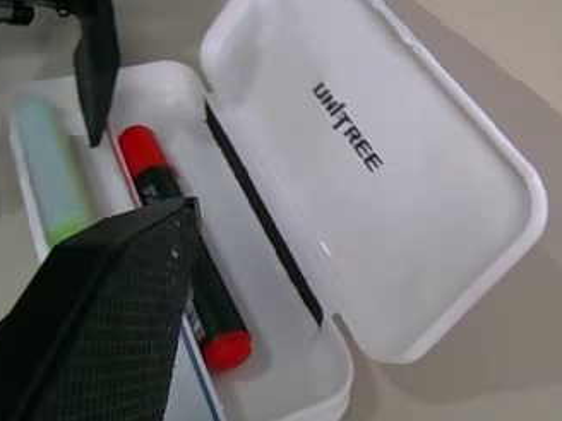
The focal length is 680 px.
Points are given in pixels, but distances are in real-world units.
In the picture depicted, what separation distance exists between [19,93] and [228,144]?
10.1 cm

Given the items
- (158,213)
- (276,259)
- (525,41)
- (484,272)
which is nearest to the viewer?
(158,213)

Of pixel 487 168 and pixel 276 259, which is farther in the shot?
pixel 276 259

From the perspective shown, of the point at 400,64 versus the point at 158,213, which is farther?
the point at 400,64

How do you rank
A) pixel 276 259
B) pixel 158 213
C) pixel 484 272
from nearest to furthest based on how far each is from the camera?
pixel 158 213 → pixel 484 272 → pixel 276 259

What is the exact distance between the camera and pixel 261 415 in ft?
0.810

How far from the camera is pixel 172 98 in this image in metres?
0.345

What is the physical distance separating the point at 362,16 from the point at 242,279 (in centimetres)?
11.9

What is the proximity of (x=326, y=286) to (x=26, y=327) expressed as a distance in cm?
20.4

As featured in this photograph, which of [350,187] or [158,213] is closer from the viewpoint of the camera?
[158,213]

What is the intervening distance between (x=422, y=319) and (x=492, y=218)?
0.043 m

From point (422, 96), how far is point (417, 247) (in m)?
0.056

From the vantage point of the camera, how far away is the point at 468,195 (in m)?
0.224

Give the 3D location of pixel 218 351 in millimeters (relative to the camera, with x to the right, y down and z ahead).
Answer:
(-22, 51, 253)

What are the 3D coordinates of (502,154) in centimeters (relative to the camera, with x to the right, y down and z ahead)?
(7.3, -1.8, 21.6)

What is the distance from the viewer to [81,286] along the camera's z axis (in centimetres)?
7.2

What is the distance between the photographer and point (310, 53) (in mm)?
290

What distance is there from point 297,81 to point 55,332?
238 mm

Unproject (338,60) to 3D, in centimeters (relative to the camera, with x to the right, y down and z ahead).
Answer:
(2.4, -6.2, 27.7)

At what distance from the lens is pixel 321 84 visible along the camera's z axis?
28.3 centimetres

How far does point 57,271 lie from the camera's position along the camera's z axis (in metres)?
0.075

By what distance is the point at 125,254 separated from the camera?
0.079m

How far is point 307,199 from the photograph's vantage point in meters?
0.280
